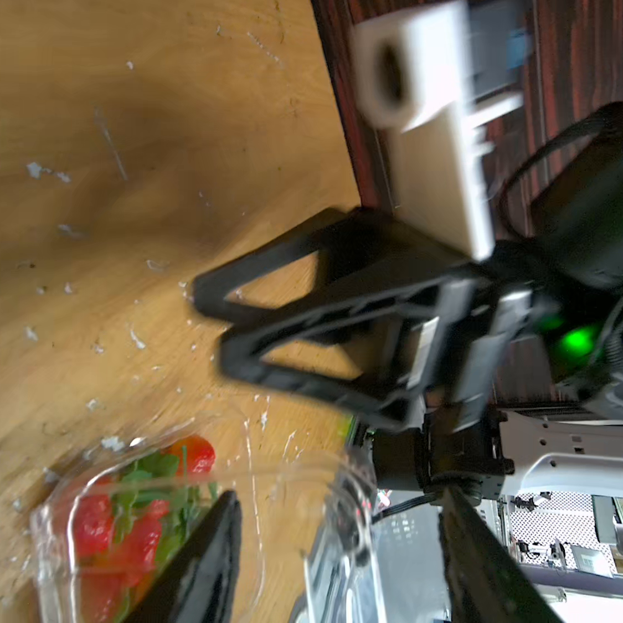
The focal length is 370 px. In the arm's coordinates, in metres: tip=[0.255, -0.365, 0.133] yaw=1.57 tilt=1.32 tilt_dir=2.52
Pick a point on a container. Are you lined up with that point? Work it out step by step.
Container: at (307, 557)
Where the gripper would land if it went straight down: (28, 495)
Error right in the picture: about 0.239 m
Error up in the picture: about -0.051 m
Picture right, in the arm's axes = (cos(yaw), sin(yaw)) = (cos(1.57), sin(1.57)) = (0.001, 1.000)
Picture up, in the arm's axes = (-sin(yaw), cos(yaw)) = (-1.000, 0.001)
Move = error right * picture right + error up * picture up = 0.239 * (0.001, 1.000) + (-0.051) * (-1.000, 0.001) = (0.051, 0.239) m
New position = tip + move = (0.255, -0.365) + (0.051, 0.239) = (0.306, -0.126) m
Length of the move = sqrt(0.051^2 + 0.239^2) = 0.244 m
Lined up (within 0.02 m)? 0.244 >= 0.02, so no
